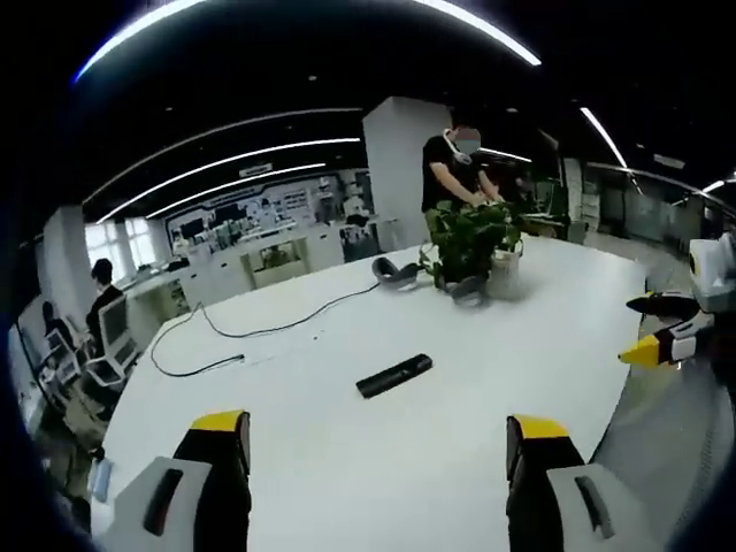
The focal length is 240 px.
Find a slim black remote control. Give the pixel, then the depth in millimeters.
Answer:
(395, 376), 423 millimeters

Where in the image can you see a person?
(454, 174)

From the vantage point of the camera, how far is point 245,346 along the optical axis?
0.583m

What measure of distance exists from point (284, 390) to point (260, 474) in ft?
0.627

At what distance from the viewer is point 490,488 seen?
0.674ft

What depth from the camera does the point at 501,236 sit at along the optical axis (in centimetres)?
66.0

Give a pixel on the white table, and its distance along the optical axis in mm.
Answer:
(345, 460), 281 mm

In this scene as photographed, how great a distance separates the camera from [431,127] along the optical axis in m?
2.573

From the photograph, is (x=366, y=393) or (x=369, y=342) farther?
(x=369, y=342)

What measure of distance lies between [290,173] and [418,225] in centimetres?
236.4

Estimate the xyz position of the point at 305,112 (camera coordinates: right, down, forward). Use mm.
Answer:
(-1043, -2553, 2580)

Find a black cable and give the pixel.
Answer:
[253, 334]

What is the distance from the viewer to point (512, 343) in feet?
1.525

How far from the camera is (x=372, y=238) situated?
312.7cm

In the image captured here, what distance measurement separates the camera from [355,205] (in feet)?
11.236

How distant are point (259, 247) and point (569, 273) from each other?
2.674 meters

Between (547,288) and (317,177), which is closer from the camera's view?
(547,288)

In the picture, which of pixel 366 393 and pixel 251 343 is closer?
pixel 366 393

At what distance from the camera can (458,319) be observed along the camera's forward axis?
59.2cm

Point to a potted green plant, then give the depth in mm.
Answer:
(477, 243), 655 mm

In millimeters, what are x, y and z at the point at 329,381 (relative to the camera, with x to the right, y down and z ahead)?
(-98, 168, 444)

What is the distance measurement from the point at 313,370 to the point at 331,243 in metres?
2.385
